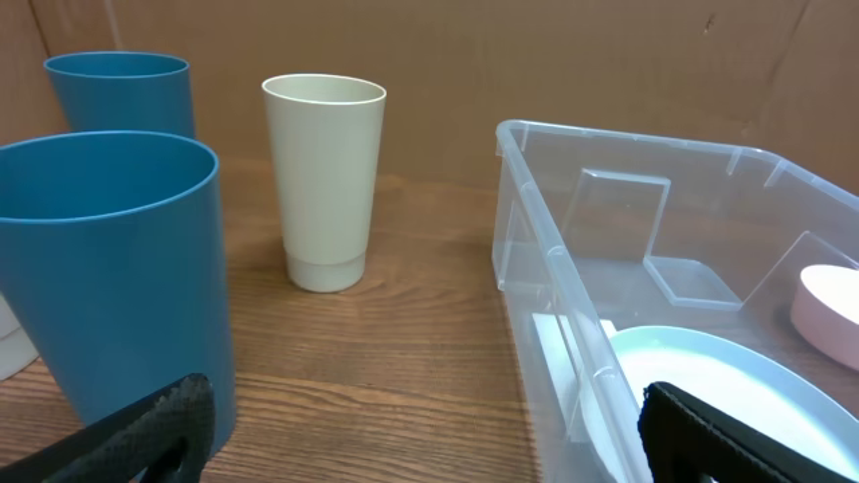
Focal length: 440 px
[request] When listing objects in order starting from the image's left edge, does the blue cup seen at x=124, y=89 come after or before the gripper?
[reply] before
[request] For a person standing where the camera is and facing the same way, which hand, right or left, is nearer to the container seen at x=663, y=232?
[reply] right
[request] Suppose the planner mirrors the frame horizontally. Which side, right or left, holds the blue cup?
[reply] right
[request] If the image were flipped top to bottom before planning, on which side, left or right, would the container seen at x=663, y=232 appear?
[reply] right
